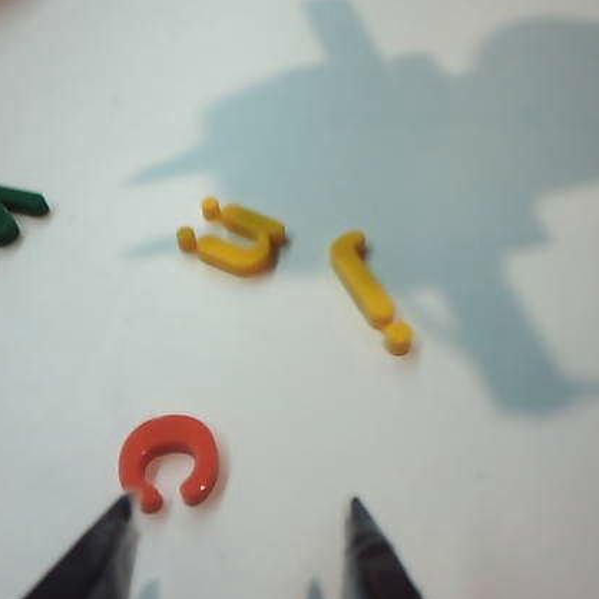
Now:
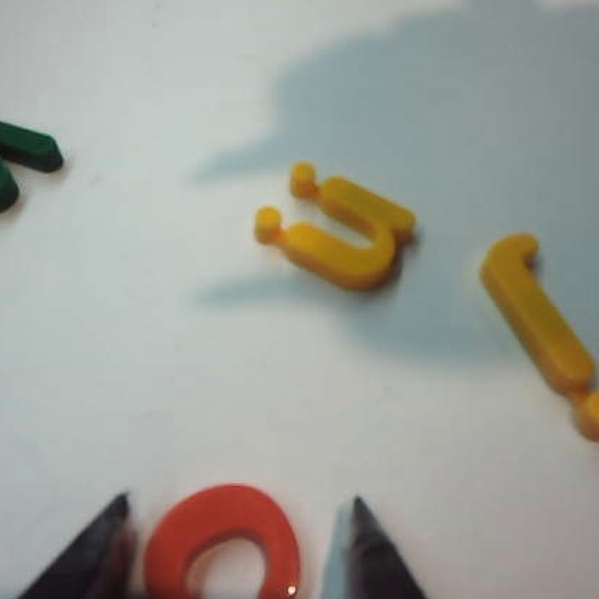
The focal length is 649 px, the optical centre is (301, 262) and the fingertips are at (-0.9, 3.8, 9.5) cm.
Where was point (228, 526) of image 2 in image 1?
[170, 441]
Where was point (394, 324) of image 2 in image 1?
[271, 296]
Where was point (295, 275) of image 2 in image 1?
[206, 271]
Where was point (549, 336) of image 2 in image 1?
[366, 291]
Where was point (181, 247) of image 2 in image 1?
[129, 257]
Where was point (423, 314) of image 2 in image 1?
[290, 288]
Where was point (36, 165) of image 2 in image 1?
[30, 213]
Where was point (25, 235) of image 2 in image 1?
[25, 259]
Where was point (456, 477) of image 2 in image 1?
[306, 388]
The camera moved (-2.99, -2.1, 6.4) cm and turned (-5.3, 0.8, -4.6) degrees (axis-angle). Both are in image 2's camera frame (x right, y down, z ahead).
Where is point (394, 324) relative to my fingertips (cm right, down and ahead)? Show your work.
Match in image 1: (271, 296)
Lens distortion: small
Corrected for the turn = (271, 296) rotated by (5.3, -0.8, 4.6) degrees = (262, 233)
Disparity in x = 262 - 394 = -132 px
Pixels from centre = 262 - 301 = -39 px
Depth = (focal length × move right - pixels from centre × move ahead) / disparity = (649 × (-2.99) - (-39) × 6.4) / (-132) = (-1940.51 - (-249.6)) / (-132) = -1690.91 / (-132) = 12.8 cm
Right of the camera = (x - centre x) × depth / focal length = (394 - 301) × 12.8 / 649 = 1.8 cm
Down from the camera = (y - centre y) × depth / focal length = (324 - 262) × 12.8 / 649 = 1.2 cm
Offset = (right, down, depth) - fingertips = (1.8, 1.2, 12.8) - (-0.9, 3.8, 9.5) = (2.7, -2.6, 3.3) cm
Would the fingertips close on that exact spot? no
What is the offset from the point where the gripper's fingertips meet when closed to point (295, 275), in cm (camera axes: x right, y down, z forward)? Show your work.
Match in image 1: (206, 271)
Lens distortion: small
Corrected for the turn = (206, 271) rotated by (5.3, -0.8, 4.6) degrees = (198, 203)
Disparity in x = 198 - 295 = -97 px
Pixels from centre = 198 - 301 = -103 px
Depth = (focal length × move right - pixels from centre × move ahead) / disparity = (649 × (-2.99) - (-103) × 6.4) / (-97) = (-1940.51 - (-659.2)) / (-97) = -1281.31 / (-97) = 13.2 cm
Right of the camera = (x - centre x) × depth / focal length = (295 - 301) × 13.2 / 649 = -0.1 cm
Down from the camera = (y - centre y) × depth / focal length = (275 - 262) × 13.2 / 649 = 0.3 cm
Offset = (right, down, depth) - fingertips = (-0.1, 0.3, 13.2) - (-0.9, 3.8, 9.5) = (0.8, -3.5, 3.7) cm
Would the fingertips close on that exact spot? no
